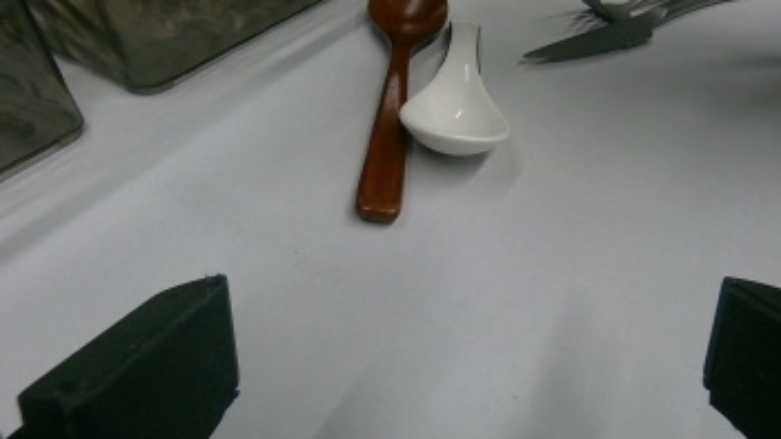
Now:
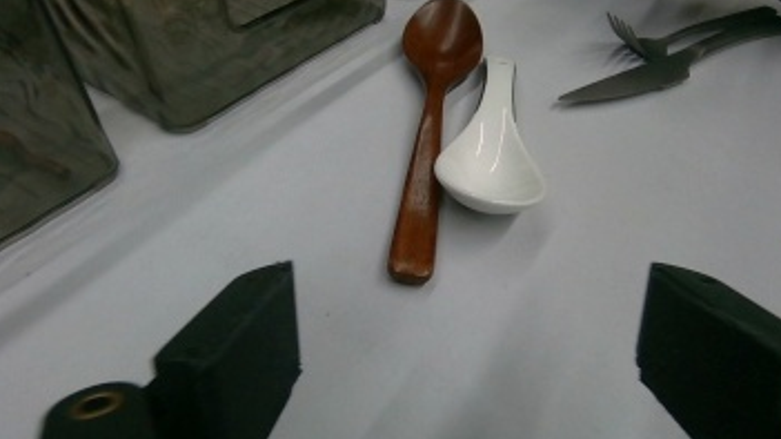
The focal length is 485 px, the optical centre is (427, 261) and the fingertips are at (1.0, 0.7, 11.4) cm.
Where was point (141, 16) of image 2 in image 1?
out of view
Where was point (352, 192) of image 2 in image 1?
[320, 143]
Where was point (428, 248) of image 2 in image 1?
[395, 188]
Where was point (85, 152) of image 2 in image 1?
[49, 110]
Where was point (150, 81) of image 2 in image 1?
[115, 44]
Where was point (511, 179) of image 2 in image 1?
[476, 122]
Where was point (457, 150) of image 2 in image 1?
[422, 99]
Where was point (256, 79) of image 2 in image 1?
[223, 43]
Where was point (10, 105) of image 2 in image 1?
out of view
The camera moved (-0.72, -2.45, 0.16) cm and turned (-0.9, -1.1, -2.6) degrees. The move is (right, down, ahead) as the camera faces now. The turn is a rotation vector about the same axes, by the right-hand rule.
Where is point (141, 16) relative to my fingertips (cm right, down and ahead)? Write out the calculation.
In image 1: out of view, so can't triangulate
Depth by eye ~ 16.0 cm
Right of the camera ~ -9.6 cm
Down from the camera ~ -8.2 cm
From the fingertips = (right, down, depth) - fingertips = (-9.6, -8.2, 16.0) - (1.0, 0.7, 11.4) = (-10.6, -8.9, 4.6) cm
Is that point where the fingertips would close? no
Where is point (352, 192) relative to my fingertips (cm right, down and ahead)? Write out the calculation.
In image 1: (320, 143)
Lens distortion: small
With the camera's turn undone = (320, 143) rotated by (0.9, 1.1, 2.6) degrees = (335, 131)
Disparity in y = 131 - 192 = -61 px
Pixels from centre = 131 - 261 = -130 px
Depth = (focal length * move down - pixels from centre * move ahead) / disparity = (485 * (-2.45) - (-130) * 0.16) / (-61) = (-1188.25 - (-20.8)) / (-61) = -1167.45 / (-61) = 19.1 cm
Right of the camera = (x - centre x) * depth / focal length = (352 - 427) * 19.1 / 485 = -3.0 cm
Down from the camera = (y - centre y) * depth / focal length = (192 - 261) * 19.1 / 485 = -2.7 cm
From the fingertips = (right, down, depth) - fingertips = (-3.0, -2.7, 19.1) - (1.0, 0.7, 11.4) = (-4.0, -3.4, 7.7) cm
Is that point where the fingertips would close? no
